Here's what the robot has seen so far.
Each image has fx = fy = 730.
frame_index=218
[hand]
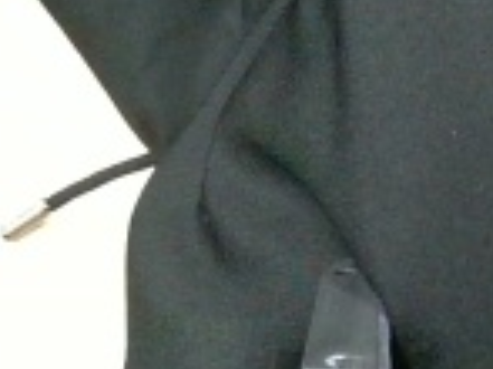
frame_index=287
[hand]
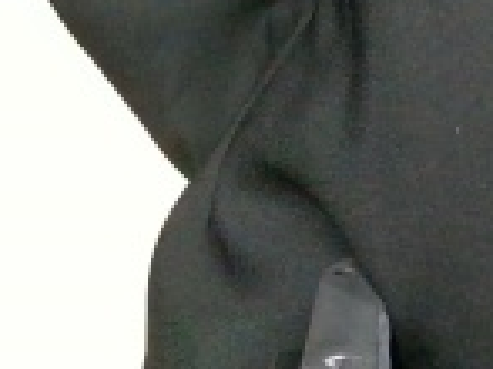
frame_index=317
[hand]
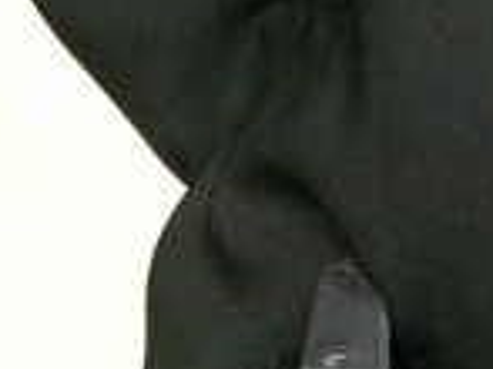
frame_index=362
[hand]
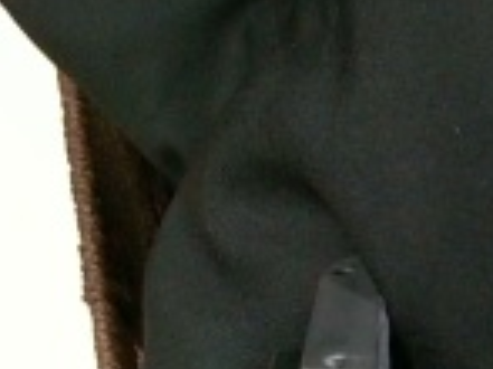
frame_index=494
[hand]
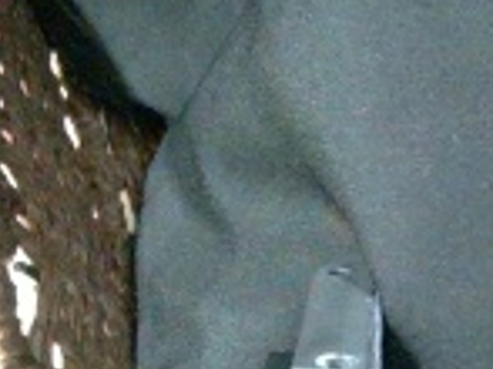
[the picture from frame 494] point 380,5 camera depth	0.083 meters
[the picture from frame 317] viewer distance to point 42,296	0.441 meters
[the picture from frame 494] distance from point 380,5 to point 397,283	0.031 meters
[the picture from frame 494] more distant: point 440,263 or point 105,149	point 105,149
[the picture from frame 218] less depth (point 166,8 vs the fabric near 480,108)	the fabric near 480,108
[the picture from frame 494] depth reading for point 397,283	0.080 meters
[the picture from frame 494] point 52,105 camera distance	0.220 meters
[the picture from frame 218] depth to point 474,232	0.082 meters
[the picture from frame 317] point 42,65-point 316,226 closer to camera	point 316,226
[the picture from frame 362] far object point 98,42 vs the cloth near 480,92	point 98,42
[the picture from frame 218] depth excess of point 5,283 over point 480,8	0.167 meters
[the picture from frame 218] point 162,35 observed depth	0.185 meters
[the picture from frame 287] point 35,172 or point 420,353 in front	point 420,353
